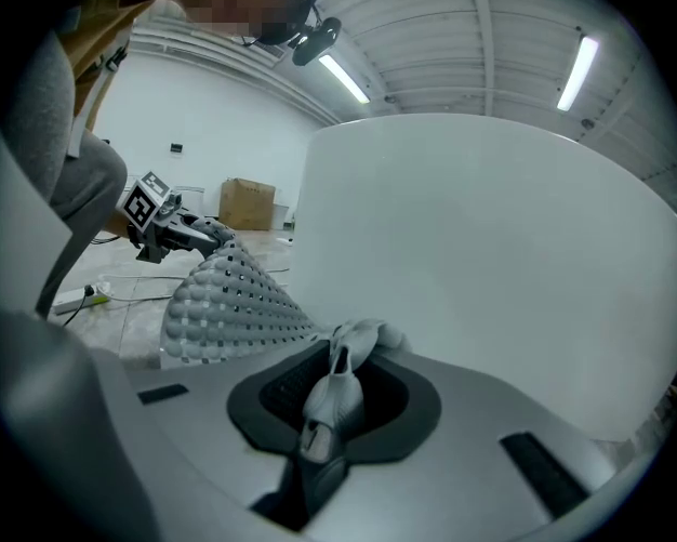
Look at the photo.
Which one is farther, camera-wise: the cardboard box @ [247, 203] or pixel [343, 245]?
cardboard box @ [247, 203]

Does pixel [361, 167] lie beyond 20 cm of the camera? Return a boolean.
True

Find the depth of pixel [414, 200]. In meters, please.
0.275

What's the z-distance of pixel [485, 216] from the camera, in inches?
8.2

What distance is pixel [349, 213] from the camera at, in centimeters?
36.4

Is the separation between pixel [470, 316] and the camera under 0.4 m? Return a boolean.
True

